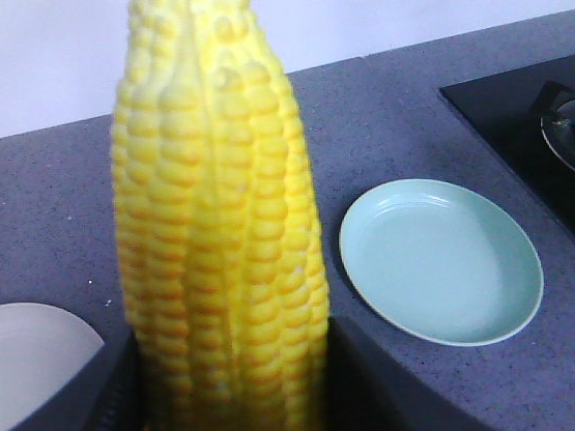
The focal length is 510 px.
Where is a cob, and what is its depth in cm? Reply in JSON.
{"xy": [219, 232], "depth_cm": 9.1}
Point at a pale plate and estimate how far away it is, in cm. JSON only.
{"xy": [437, 259], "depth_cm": 49.7}
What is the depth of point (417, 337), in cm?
43.4
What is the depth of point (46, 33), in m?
0.517
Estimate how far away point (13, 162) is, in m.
0.569
